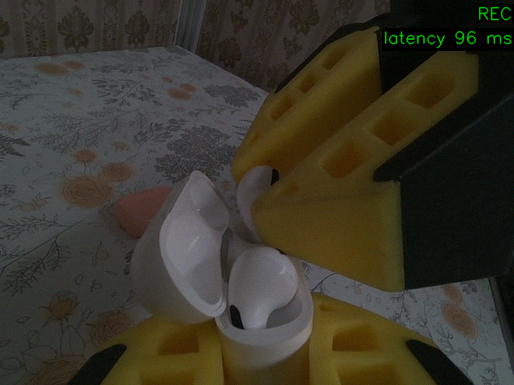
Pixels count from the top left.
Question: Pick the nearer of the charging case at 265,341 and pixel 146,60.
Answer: the charging case at 265,341

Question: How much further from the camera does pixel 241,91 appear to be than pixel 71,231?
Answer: 378 mm

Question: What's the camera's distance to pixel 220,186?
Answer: 367 mm

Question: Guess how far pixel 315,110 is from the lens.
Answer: 99 mm

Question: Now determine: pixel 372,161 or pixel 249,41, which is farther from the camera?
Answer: pixel 249,41

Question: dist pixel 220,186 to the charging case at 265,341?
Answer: 313 mm

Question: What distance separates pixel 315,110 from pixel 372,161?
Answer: 40 mm

